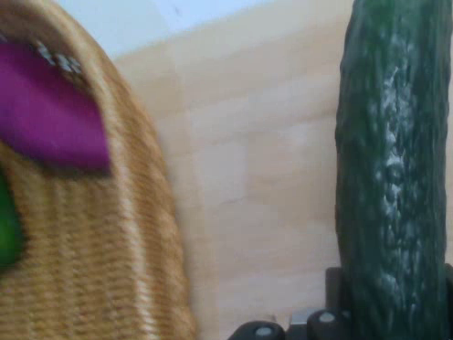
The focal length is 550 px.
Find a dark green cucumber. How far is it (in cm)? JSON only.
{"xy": [393, 112], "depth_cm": 16.0}
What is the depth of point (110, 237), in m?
0.307
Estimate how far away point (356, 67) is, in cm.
16.7
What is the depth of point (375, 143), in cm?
16.0
